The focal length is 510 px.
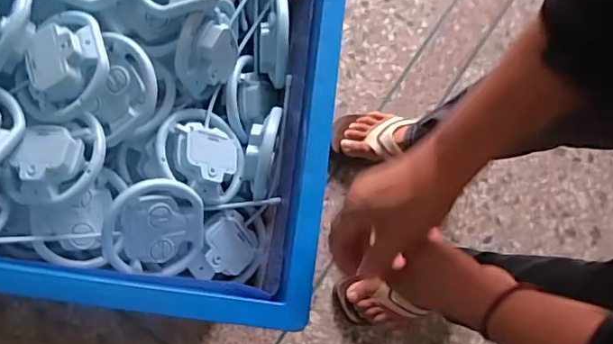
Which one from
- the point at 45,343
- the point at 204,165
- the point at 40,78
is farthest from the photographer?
the point at 45,343

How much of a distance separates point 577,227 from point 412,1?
1.861 feet

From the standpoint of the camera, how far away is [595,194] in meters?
1.162

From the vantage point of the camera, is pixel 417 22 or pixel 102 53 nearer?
pixel 102 53

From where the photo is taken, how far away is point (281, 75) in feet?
1.985

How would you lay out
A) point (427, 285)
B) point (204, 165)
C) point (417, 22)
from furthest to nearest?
point (417, 22), point (204, 165), point (427, 285)

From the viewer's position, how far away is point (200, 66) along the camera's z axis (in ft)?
1.771

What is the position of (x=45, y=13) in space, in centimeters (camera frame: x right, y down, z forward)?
(-26.1, -16.0, 49.1)

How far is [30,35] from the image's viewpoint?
471 millimetres

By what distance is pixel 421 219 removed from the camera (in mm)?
402

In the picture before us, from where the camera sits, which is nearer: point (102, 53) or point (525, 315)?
point (525, 315)

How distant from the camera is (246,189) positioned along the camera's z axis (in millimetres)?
597

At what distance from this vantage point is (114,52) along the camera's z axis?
492 mm

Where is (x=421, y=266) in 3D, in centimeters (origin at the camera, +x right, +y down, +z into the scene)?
(8.7, 7.4, 41.7)

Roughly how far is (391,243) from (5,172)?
0.360 meters

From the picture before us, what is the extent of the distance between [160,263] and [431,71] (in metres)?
0.789

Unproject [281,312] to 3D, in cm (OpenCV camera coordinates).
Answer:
(-2.2, 12.0, 43.5)

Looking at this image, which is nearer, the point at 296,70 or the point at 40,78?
the point at 40,78

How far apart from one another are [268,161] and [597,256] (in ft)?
2.800

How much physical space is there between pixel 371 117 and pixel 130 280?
676mm

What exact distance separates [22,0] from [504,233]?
0.936 metres

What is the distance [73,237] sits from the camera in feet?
1.504

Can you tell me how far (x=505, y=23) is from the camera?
1189mm
